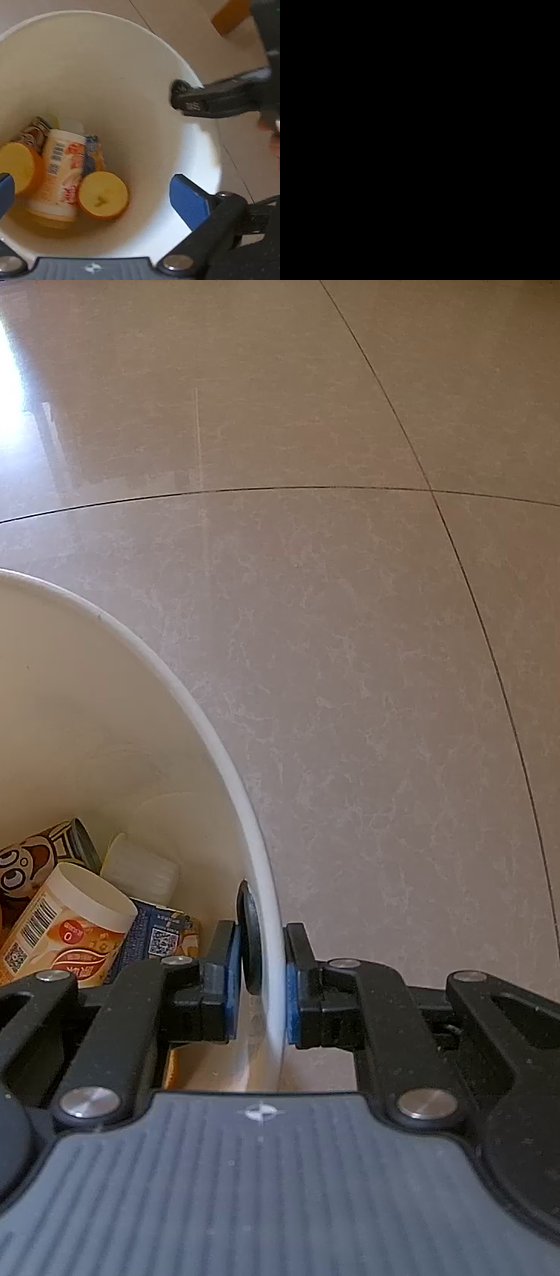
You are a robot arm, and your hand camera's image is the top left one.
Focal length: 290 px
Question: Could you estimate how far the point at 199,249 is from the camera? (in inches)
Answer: 2.8

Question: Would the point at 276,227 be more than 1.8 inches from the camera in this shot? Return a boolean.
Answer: True

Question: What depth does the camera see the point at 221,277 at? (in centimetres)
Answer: 5.9

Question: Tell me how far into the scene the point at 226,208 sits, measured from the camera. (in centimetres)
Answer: 9.6

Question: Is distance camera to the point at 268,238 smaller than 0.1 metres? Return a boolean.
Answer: True

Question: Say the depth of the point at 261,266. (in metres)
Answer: 0.062

